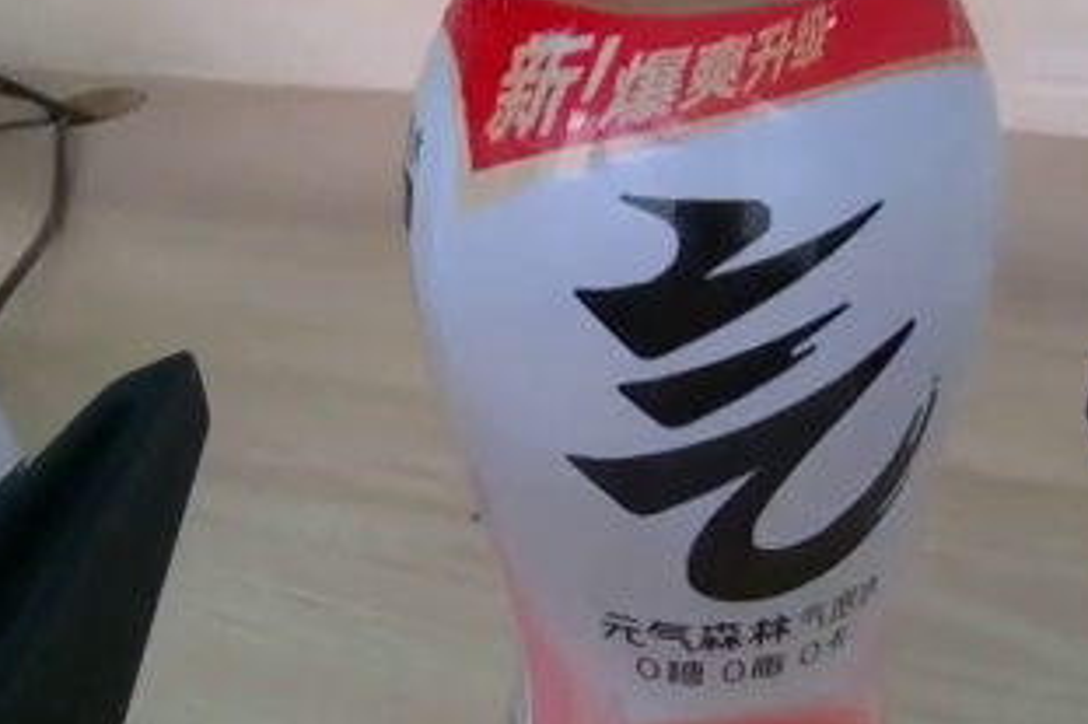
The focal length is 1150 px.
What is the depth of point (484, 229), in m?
0.106
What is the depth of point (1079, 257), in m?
0.371
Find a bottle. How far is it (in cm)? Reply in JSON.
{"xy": [704, 505], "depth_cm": 11.6}
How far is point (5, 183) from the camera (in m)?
0.495
